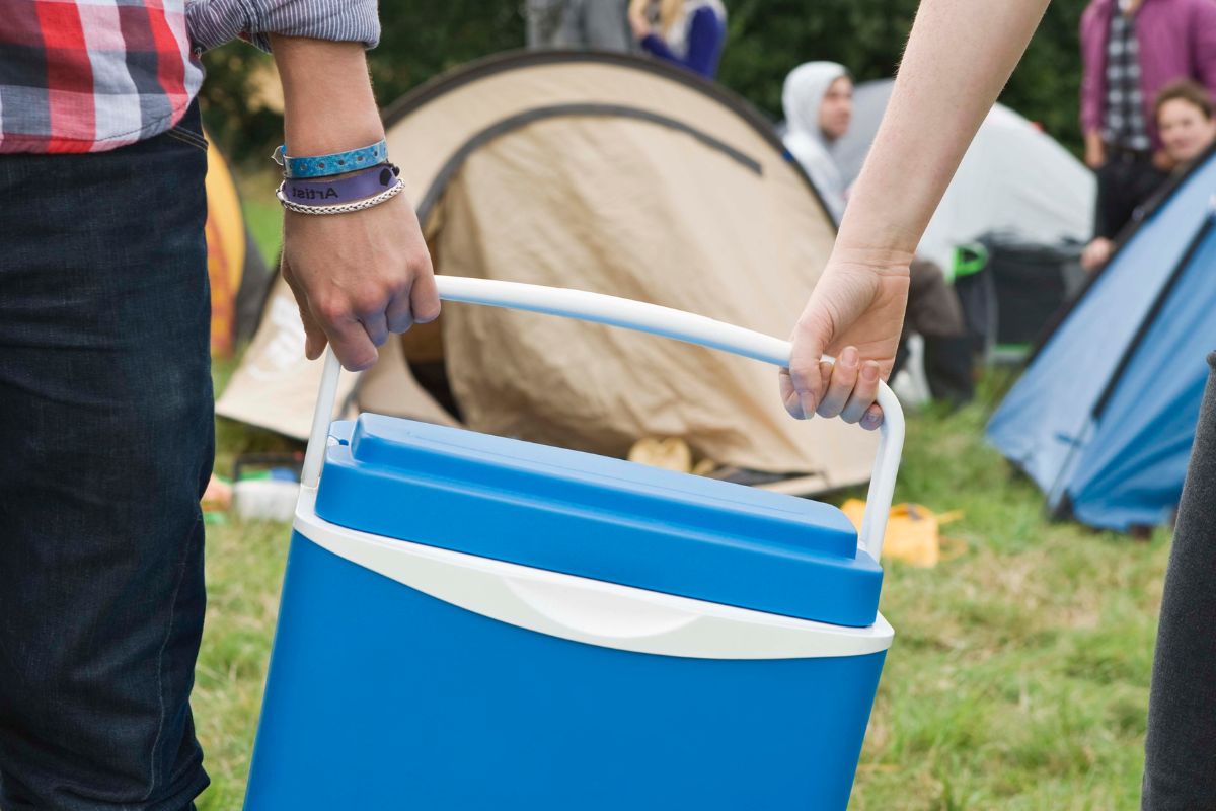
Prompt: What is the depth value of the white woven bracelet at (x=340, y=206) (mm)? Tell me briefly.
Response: Around 1179 mm.

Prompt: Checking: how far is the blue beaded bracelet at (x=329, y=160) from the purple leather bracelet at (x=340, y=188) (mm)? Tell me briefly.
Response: Looks like 17 mm.

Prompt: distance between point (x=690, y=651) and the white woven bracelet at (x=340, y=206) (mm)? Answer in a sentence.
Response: The distance is about 341 mm.

